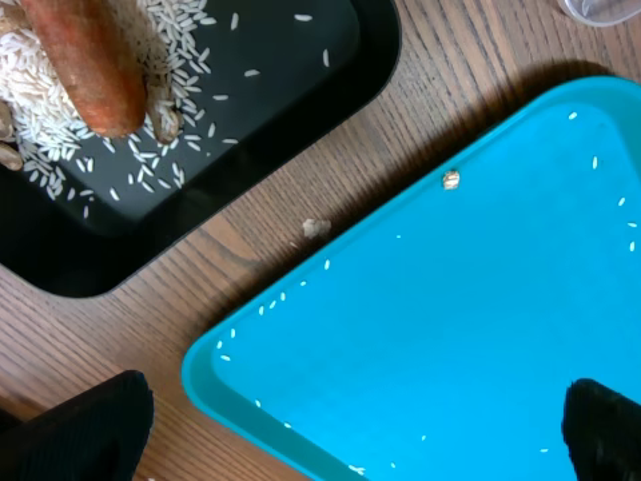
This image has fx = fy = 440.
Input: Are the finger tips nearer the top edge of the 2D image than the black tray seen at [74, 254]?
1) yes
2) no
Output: 2
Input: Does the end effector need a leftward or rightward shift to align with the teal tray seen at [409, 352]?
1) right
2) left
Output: 1
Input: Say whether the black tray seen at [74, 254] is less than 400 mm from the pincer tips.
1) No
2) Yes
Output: 2
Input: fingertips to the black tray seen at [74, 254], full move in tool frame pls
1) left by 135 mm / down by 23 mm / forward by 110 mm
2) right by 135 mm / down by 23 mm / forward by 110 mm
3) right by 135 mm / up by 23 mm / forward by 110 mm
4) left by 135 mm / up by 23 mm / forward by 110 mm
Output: 1
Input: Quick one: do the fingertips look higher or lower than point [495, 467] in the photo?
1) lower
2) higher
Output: 2
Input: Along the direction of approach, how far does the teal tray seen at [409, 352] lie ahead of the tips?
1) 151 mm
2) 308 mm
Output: 1
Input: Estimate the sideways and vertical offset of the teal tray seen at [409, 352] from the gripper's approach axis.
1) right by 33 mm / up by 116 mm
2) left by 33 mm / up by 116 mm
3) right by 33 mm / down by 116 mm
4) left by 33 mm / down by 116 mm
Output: 3
